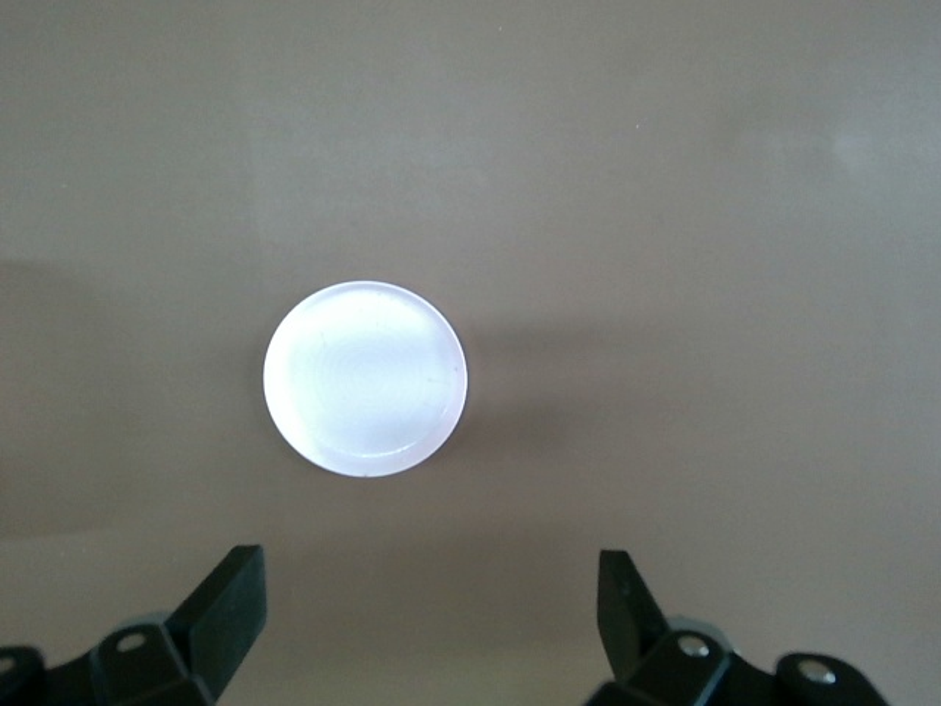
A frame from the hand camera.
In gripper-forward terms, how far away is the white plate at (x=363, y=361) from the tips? 37.7 cm.
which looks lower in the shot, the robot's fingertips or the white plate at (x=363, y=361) The robot's fingertips.
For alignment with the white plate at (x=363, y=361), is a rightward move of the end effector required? No.
